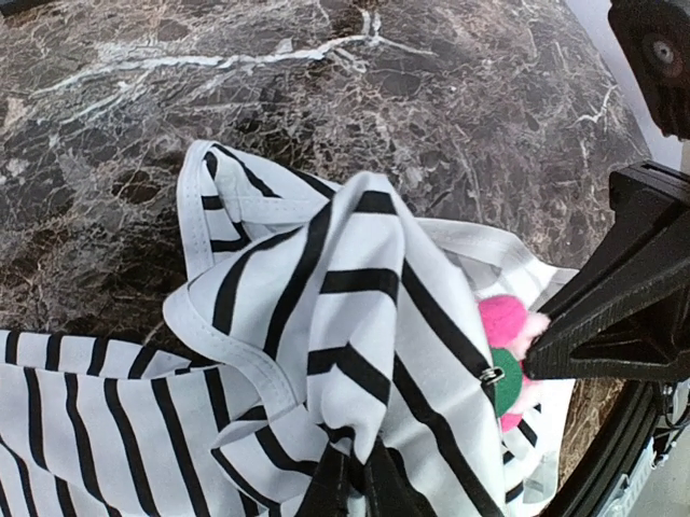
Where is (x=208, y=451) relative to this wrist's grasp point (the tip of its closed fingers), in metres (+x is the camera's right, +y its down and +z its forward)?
(-0.050, 0.016, 0.020)

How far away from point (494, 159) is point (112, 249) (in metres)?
0.213

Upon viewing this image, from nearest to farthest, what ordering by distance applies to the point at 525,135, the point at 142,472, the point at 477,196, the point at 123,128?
the point at 142,472 < the point at 123,128 < the point at 477,196 < the point at 525,135

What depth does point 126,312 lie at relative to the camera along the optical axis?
0.402 ft

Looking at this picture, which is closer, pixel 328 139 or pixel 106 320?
pixel 106 320

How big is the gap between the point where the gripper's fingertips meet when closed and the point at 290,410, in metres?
0.022

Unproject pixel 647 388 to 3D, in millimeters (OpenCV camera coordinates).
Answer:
(310, 135, 269)

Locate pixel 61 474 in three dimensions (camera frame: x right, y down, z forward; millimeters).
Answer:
(-98, 77, 87)

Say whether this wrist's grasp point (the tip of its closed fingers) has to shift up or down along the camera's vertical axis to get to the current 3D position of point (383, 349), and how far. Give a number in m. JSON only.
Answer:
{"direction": "up", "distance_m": 0.033}

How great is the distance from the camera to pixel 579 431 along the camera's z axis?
0.698 ft

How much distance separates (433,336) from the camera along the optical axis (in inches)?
3.47

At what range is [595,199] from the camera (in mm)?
265

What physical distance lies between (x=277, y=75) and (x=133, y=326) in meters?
0.131

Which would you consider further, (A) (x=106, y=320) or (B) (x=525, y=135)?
(B) (x=525, y=135)

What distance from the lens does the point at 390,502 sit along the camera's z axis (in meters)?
0.060

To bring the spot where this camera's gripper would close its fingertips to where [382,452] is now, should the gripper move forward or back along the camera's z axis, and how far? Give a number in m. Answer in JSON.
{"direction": "back", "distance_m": 0.017}

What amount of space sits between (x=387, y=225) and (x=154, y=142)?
0.358 feet

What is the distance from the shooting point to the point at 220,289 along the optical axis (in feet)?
0.314

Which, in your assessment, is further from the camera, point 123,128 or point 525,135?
point 525,135

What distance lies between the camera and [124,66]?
0.441 ft

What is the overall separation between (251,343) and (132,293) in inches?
2.36

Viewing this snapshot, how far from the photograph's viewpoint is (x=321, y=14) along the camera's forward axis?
18.3 centimetres

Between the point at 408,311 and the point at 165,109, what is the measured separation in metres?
0.131

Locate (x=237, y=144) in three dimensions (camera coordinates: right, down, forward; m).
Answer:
(-0.045, -0.048, 0.151)

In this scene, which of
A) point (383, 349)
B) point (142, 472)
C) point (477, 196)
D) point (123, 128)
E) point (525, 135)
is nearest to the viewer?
point (383, 349)

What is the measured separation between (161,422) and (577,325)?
139 millimetres

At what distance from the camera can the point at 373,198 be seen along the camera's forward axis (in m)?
0.091
